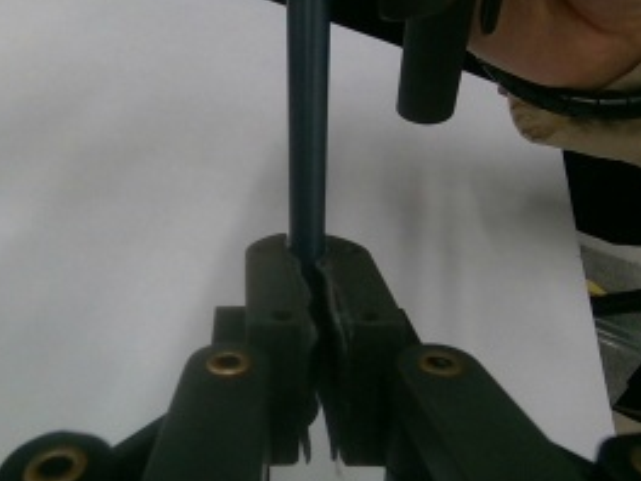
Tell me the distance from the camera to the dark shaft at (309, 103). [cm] 9.2cm
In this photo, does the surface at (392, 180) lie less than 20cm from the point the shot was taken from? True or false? false
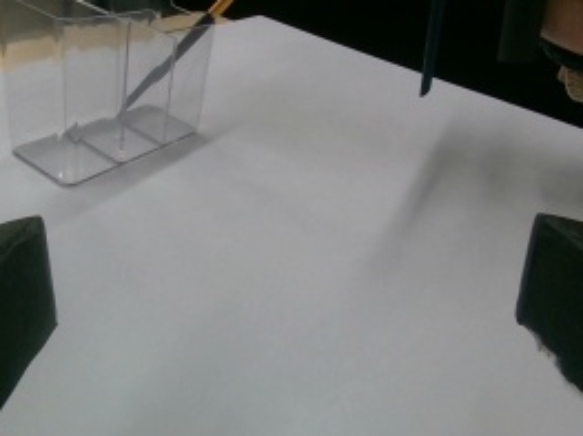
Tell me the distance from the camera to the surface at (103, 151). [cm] 28.7cm
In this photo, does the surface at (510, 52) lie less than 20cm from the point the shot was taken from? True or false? false
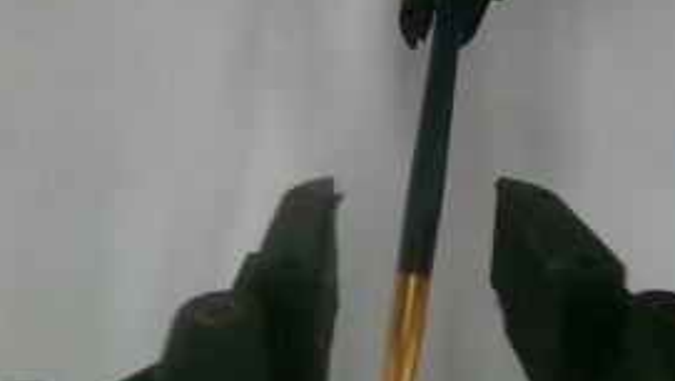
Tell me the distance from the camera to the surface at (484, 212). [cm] 20.5cm
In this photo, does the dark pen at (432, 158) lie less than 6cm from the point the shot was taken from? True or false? false
